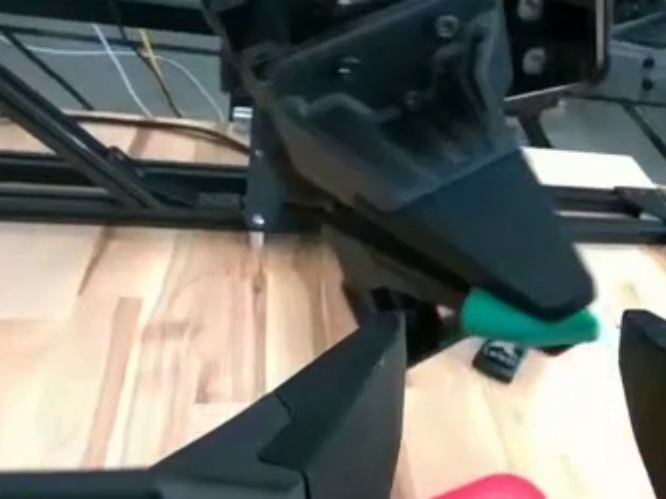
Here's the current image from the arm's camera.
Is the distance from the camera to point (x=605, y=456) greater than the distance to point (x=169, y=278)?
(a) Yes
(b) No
(b) No
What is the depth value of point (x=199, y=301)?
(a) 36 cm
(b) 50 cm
(b) 50 cm
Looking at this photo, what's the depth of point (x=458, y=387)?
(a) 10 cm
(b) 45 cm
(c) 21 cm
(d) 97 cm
(b) 45 cm
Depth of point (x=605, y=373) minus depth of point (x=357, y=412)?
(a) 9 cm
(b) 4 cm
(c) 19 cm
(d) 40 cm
(d) 40 cm
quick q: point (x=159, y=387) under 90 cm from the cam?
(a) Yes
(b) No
(a) Yes
